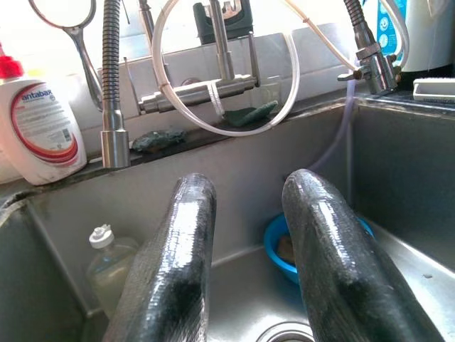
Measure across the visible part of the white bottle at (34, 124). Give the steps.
True size ≈ 15.8 cm
Endpoints: (7, 56), (56, 179)
Size in pixels = √((56 - 7)² + (179 - 56)²) = 132 px
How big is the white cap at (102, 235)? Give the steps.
True size ≈ 2.9 cm
Endpoints: (89, 242), (111, 232)
Size in pixels = √((111 - 89)² + (242 - 232)²) = 24 px
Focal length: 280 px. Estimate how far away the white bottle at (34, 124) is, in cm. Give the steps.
Distance = focal length · true size / size in pixels = 280 · 15.8 / 132 = 33.5 cm
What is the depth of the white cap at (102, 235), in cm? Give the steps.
Distance = focal length · true size / size in pixels = 280 · 2.9 / 24 = 33.8 cm
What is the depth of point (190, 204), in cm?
7.5
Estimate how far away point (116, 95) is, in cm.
24.6
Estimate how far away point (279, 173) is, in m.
0.475
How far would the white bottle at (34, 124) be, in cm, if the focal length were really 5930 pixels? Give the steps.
Distance = focal length · true size / size in pixels = 5930 · 15.8 / 132 = 709.8 cm
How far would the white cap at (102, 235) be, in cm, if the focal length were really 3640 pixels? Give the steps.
Distance = focal length · true size / size in pixels = 3640 · 2.9 / 24 = 439.8 cm
